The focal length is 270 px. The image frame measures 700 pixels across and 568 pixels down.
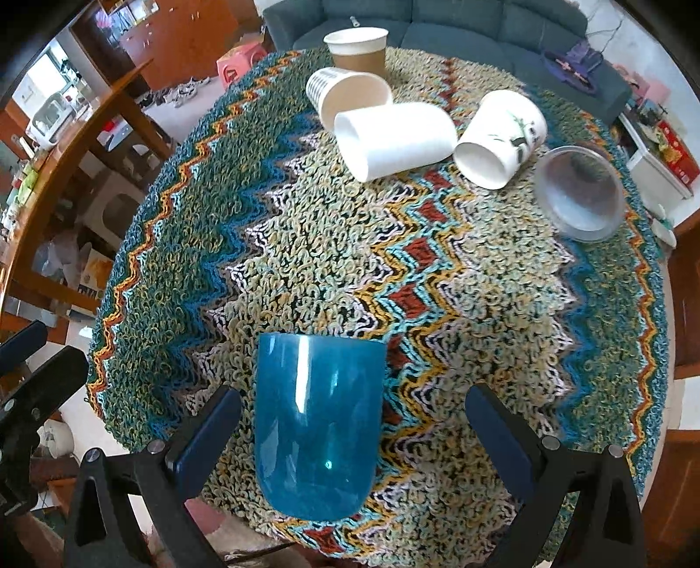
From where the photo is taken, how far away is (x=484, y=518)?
0.442 ft

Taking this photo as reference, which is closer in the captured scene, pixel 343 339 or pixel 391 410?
pixel 343 339

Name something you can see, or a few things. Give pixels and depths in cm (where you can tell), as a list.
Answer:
- brown paper cup (357, 47)
- plain white cup (393, 137): 16.9 cm
- zigzag knitted cloth (460, 279): 18.5 cm
- clear container (579, 192)
- checked cup (345, 94): 17.8 cm

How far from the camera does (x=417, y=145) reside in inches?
6.95

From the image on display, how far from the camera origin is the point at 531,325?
0.170m

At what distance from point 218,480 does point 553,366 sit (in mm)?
271

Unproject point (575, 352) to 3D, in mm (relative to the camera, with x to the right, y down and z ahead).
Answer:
(177, 35, 161)

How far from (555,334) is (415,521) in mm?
174

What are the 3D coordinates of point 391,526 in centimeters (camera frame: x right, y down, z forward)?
(2.6, 15.2, 14.2)

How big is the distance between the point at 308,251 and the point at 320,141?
12.7cm

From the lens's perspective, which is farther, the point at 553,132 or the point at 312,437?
the point at 553,132

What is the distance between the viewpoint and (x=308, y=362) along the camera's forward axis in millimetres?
119

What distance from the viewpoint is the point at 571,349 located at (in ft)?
0.531

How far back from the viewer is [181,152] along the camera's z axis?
253mm

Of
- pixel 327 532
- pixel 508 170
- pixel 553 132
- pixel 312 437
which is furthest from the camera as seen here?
pixel 553 132

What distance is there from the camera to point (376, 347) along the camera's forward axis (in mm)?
133

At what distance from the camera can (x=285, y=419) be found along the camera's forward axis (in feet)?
0.383

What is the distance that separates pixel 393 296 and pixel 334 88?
0.181 metres
